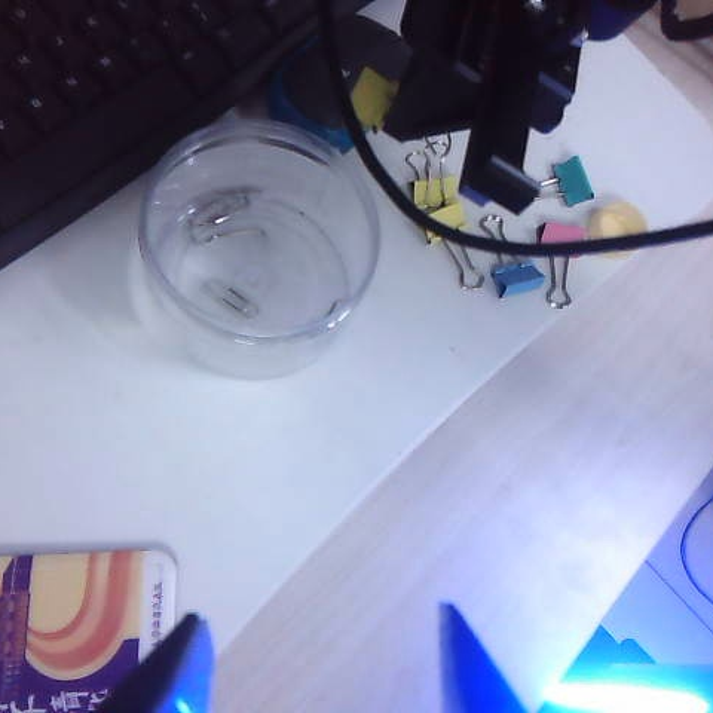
Depth-wise, along the approach, the yellow clip at (372, 95) lies in front of the fingers by 9.4 in.
To be aimed dead at the yellow clip at (372, 95), I should move in my camera view up.
